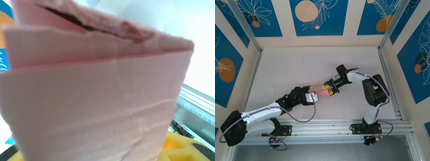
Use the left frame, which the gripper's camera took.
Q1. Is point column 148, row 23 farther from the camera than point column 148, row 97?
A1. yes

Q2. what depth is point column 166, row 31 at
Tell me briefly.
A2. 15.4 centimeters or so.

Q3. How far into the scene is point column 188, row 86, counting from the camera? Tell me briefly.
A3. Around 23.9 centimeters.

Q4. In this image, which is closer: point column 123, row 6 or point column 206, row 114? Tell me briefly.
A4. Point column 123, row 6, it seems.

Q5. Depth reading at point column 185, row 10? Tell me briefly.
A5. Point column 185, row 10 sits about 11.1 centimeters away.

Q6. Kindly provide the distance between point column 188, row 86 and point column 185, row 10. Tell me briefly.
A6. Estimated: 16.7 centimeters.

